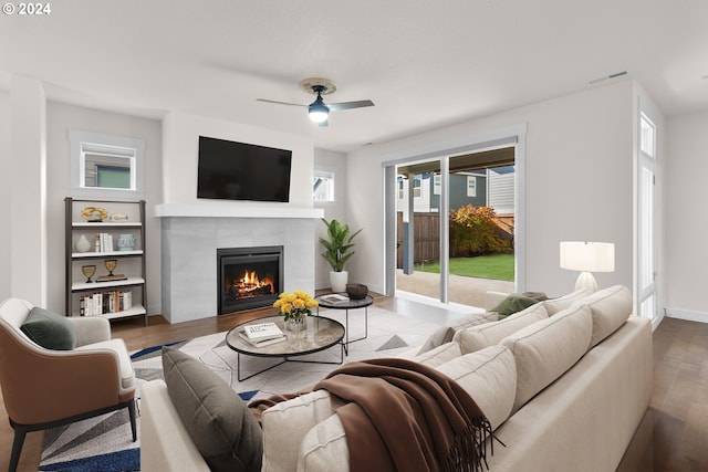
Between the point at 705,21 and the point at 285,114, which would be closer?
the point at 705,21

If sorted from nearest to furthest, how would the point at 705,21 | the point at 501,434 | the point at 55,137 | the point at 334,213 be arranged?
the point at 501,434 < the point at 705,21 < the point at 55,137 < the point at 334,213

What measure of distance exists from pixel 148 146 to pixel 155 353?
9.57 feet

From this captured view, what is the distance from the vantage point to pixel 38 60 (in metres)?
3.13

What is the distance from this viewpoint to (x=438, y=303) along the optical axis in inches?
218

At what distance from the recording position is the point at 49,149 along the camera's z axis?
165 inches

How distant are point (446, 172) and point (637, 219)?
8.04 ft

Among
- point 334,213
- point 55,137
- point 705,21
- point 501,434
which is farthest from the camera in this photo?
point 334,213

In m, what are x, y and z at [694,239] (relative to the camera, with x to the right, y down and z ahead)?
(4.39, 0.04, 4.54)

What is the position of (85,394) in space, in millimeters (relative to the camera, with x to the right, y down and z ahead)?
(-1478, 872, 1935)

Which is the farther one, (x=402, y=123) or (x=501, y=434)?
(x=402, y=123)

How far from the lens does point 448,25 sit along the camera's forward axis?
2602 mm

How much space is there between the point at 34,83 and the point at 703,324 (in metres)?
8.09

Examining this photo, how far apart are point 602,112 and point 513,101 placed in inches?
35.7

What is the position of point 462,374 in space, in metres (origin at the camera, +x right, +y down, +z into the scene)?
(0.33, 0.42, 1.07)

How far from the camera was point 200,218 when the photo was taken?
15.7ft

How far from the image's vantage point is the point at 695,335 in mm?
3971

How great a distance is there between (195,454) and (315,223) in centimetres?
582

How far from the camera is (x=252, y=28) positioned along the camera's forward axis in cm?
261

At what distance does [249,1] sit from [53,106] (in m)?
3.51

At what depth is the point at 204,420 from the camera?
3.22 ft

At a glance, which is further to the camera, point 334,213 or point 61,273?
point 334,213

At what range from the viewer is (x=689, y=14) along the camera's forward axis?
7.98 feet
